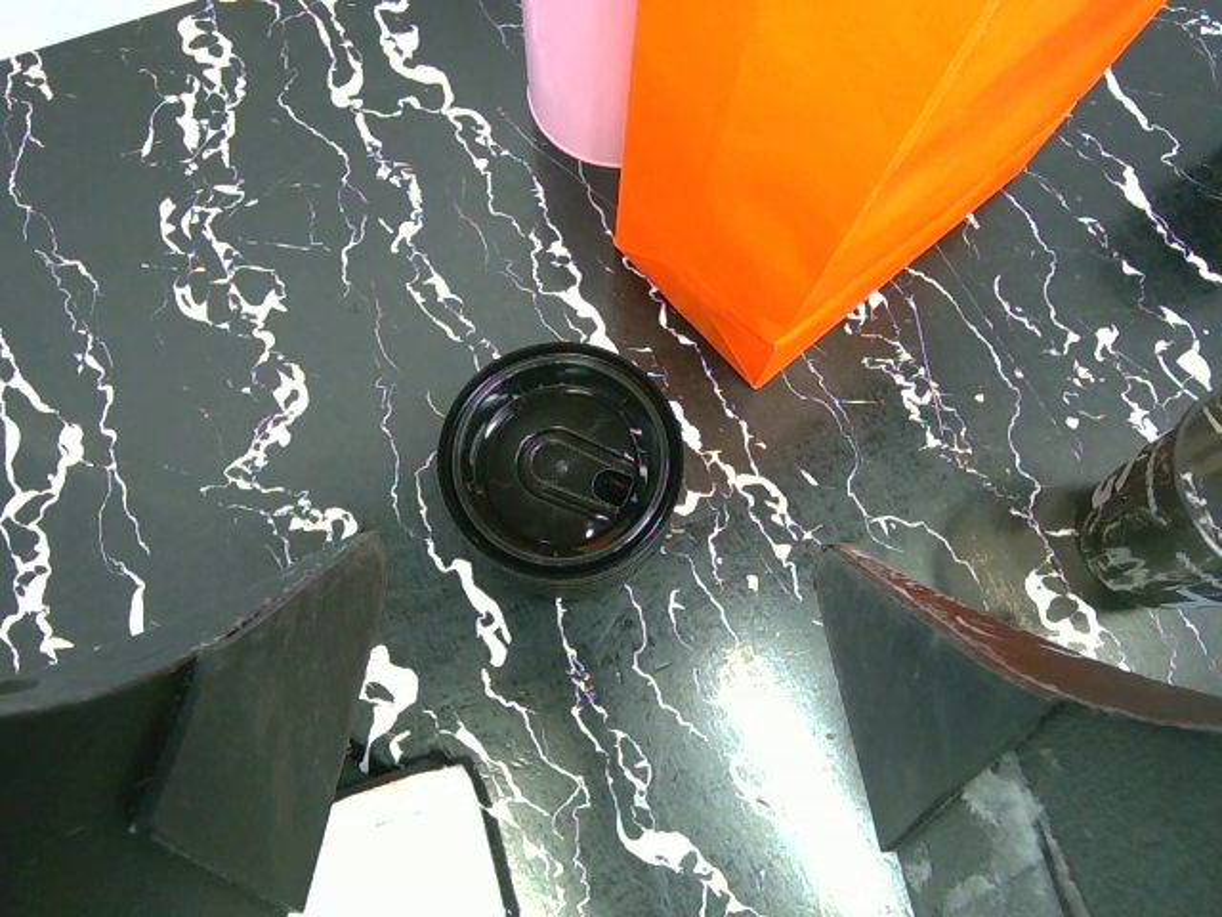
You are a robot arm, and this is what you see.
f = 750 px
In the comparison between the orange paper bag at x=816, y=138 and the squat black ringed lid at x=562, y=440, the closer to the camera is the orange paper bag.
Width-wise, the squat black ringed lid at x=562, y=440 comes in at 8.8 cm.
